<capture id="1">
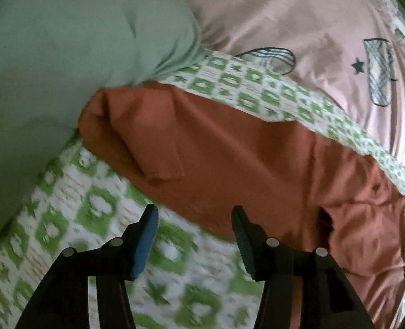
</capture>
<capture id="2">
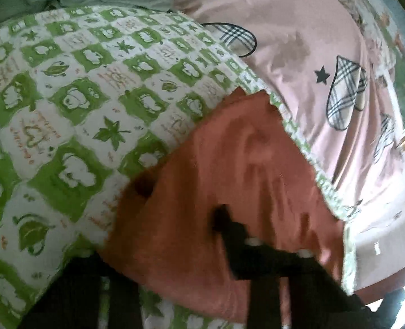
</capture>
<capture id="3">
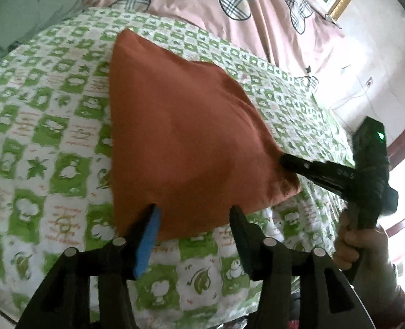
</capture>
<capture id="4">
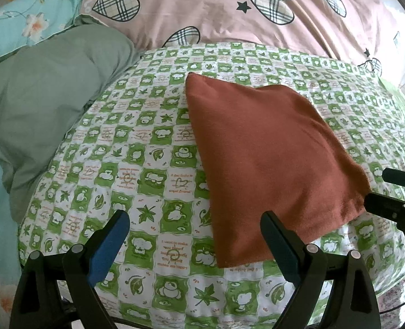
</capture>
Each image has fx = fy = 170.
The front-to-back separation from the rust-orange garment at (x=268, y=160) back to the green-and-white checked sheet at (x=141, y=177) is 4.2 cm.
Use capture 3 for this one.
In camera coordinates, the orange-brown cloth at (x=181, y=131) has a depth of 16.8 cm.
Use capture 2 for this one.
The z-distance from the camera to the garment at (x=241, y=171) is 16.5 cm.
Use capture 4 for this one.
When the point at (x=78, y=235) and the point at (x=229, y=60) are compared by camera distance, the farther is the point at (x=229, y=60).
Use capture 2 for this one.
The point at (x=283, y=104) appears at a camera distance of 39.1 cm.
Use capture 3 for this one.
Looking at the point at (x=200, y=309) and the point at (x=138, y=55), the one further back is the point at (x=138, y=55).
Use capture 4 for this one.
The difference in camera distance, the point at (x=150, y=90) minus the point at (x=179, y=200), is 16.4 cm.
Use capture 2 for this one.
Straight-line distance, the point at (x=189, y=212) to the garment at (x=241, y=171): 8.2 cm.
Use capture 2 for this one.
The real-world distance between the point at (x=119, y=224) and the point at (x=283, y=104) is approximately 43.6 cm.
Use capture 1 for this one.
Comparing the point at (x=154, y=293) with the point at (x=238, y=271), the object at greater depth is the point at (x=238, y=271).
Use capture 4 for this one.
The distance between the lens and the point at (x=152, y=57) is 47.1 cm.
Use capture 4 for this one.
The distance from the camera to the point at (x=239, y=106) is 26.7 cm.
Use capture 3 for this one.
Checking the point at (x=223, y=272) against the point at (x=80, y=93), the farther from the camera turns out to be the point at (x=80, y=93).
